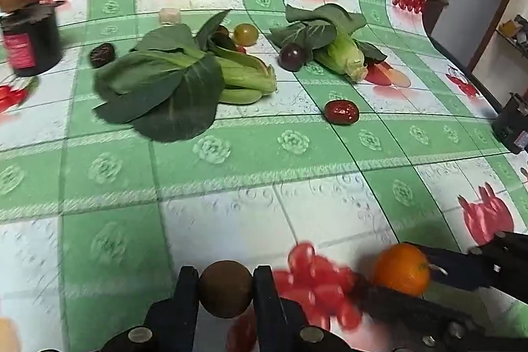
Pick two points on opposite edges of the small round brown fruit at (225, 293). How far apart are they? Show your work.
Actual size ≈ 2.2 cm
Edge pixels: (225, 260), (225, 318)
Size in pixels = 318 - 260 = 58 px
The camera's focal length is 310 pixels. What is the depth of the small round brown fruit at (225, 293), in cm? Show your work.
Depth = focal length · actual size / size in pixels = 310 · 2.2 / 58 = 11.8 cm
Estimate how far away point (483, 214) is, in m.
0.199
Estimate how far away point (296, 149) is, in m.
0.207
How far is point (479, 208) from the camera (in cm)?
20.2
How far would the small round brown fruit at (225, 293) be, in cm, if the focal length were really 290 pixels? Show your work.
Depth = focal length · actual size / size in pixels = 290 · 2.2 / 58 = 11.0 cm
